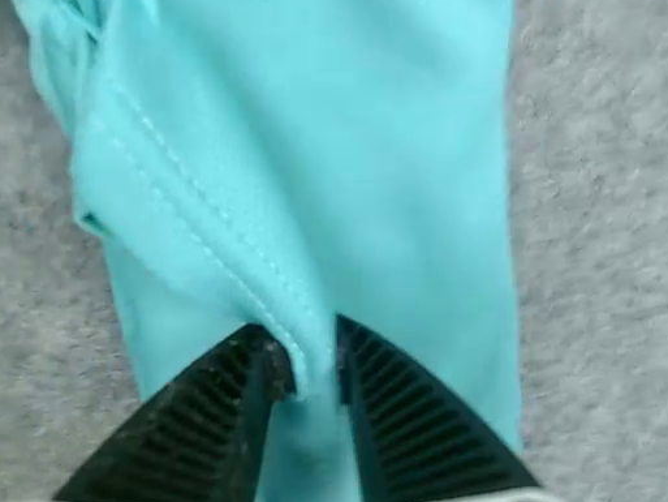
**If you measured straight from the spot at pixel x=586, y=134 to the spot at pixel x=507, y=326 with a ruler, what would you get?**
6.0 cm.

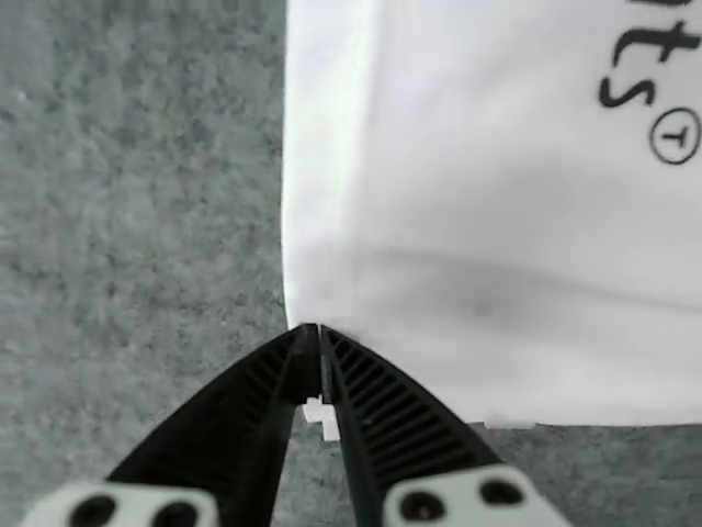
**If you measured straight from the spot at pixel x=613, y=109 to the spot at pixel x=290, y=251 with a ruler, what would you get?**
7.9 cm.

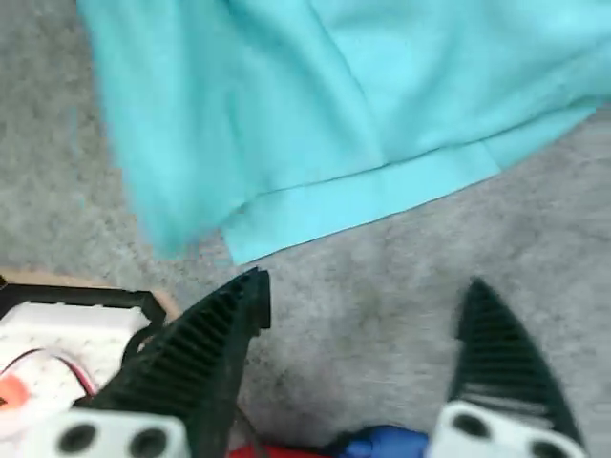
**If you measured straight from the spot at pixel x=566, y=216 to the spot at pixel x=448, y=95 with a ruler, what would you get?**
6.7 cm.

